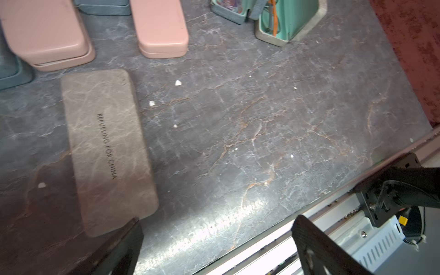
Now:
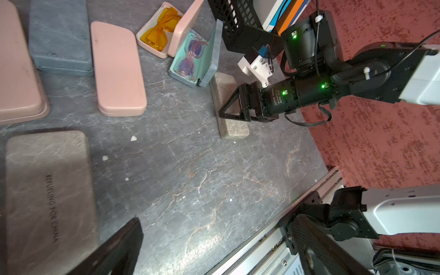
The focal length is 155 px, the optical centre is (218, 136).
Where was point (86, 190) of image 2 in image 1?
[136, 131]
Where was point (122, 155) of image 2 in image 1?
[168, 100]
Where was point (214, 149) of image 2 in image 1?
[269, 96]
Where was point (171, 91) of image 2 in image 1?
[214, 27]
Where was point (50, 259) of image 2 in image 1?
[112, 194]
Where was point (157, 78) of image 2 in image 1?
[197, 11]
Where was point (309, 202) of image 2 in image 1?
[401, 166]
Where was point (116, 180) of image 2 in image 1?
[165, 126]
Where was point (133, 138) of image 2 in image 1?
[177, 82]
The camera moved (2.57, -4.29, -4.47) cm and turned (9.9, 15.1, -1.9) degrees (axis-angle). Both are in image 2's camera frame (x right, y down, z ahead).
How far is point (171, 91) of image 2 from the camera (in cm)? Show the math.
Same point in image 1: (214, 27)
Lens distortion: small, but non-square pixels can throw off triangulation
Depth: about 33.6 cm
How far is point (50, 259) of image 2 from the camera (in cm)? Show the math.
Same point in image 1: (112, 194)
Lens distortion: small, but non-square pixels can throw off triangulation
Depth: about 15.4 cm
